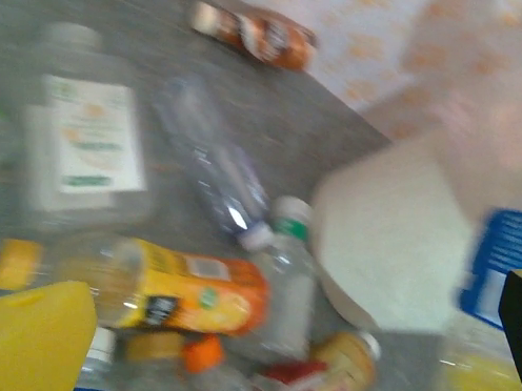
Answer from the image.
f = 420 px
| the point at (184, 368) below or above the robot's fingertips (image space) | Below. |
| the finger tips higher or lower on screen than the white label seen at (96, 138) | Lower. |
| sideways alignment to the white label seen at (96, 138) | Left: 14.7 centimeters. |
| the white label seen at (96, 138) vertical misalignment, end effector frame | Down: 5.9 centimeters. |
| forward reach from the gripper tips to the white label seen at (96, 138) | 20.1 centimeters. |
